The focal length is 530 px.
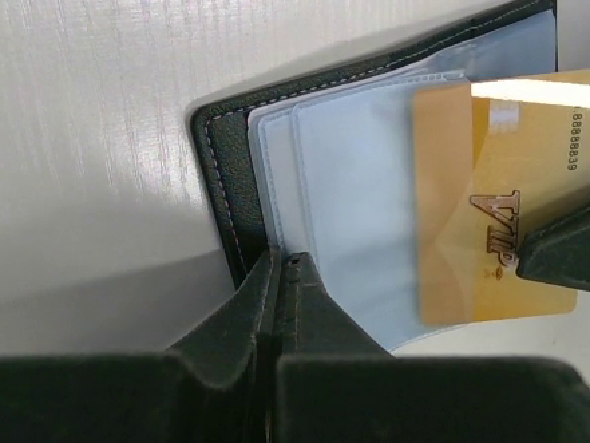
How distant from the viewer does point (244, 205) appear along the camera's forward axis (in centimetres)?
13.9

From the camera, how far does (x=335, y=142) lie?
14.6 cm

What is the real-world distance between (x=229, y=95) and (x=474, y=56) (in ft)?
0.294

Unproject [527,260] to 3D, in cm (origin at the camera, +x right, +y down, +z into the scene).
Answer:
(6.8, 1.1, 15.1)

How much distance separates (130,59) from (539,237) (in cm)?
12.0

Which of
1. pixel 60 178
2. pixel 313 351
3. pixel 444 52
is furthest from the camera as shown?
pixel 444 52

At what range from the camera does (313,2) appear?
137 mm

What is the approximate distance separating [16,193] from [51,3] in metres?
0.039

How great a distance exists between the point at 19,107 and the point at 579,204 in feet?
0.495

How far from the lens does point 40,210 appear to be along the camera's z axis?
0.114m

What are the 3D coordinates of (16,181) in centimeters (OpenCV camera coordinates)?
(-5.8, -0.8, 11.0)

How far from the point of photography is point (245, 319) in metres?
0.094

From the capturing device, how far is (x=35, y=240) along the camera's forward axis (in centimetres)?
11.5

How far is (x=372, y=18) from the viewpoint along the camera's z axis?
0.492 ft

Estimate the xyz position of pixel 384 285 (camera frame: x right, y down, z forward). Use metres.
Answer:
(0.029, 0.021, 0.169)

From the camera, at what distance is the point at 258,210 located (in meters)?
0.142

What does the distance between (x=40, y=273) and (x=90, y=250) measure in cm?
1.1

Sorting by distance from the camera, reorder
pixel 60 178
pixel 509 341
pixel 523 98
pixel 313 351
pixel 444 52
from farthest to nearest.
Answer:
pixel 509 341 → pixel 444 52 → pixel 523 98 → pixel 60 178 → pixel 313 351

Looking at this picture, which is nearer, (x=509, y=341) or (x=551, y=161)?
(x=551, y=161)

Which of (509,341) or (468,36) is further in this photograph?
(509,341)

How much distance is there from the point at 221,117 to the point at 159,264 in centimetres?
4.0

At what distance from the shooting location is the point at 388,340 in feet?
0.589

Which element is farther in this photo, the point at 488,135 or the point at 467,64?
the point at 467,64
